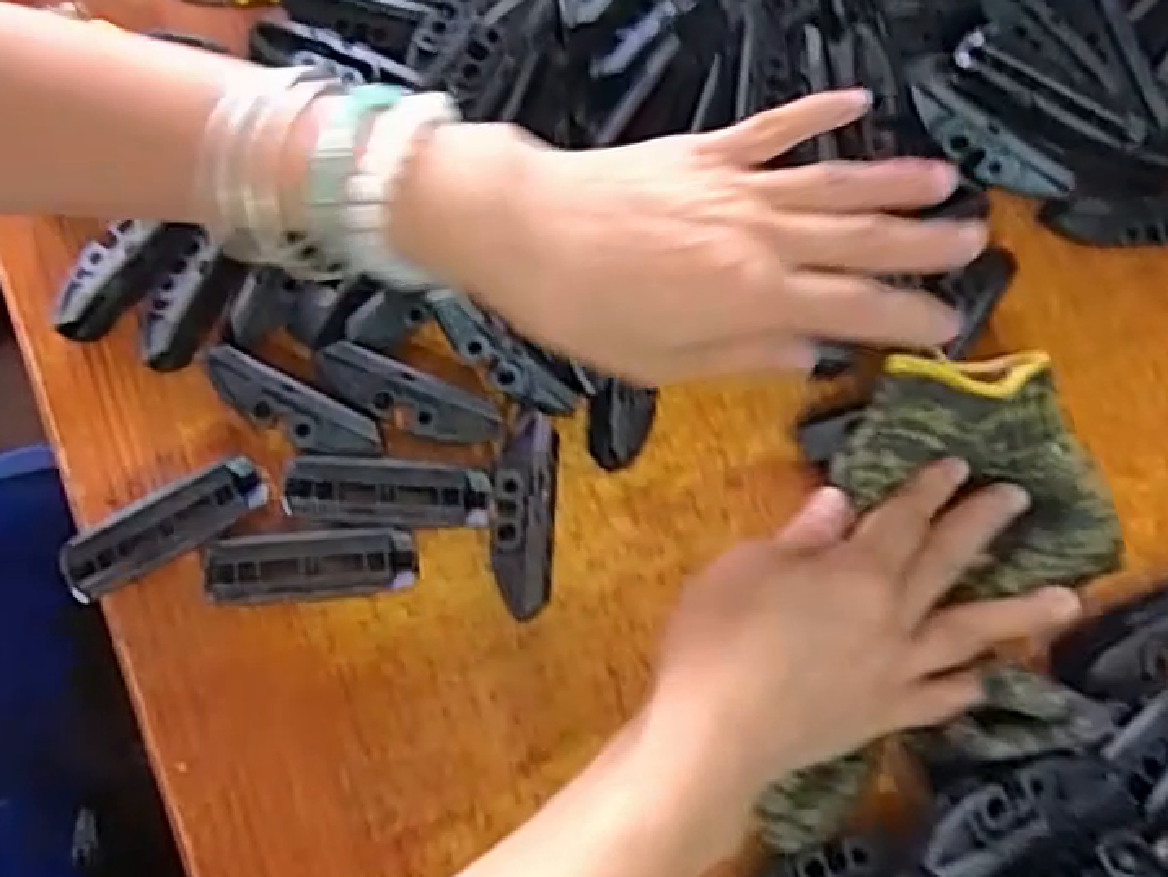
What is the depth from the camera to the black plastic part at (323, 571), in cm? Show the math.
Opposite edges: (202, 571), (417, 556)
Physical size parallel to the image plane ≈ 7.5 cm
Size in pixels = √((417 − 202)² + (571 − 556)²) = 216 px
Focal length ≈ 1100 px
Distance from the camera = focal length × physical size ÷ size in pixels = 1100 × 7.5 ÷ 216 = 38.2 cm
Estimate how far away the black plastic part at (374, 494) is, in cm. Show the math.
Opposite edges: (283, 483), (490, 503)
Physical size parallel to the image plane ≈ 7.4 cm
Size in pixels = √((490 − 283)² + (503 − 483)²) = 208 px
Distance from the camera = focal length × physical size ÷ size in pixels = 1100 × 7.4 ÷ 208 = 39.1 cm
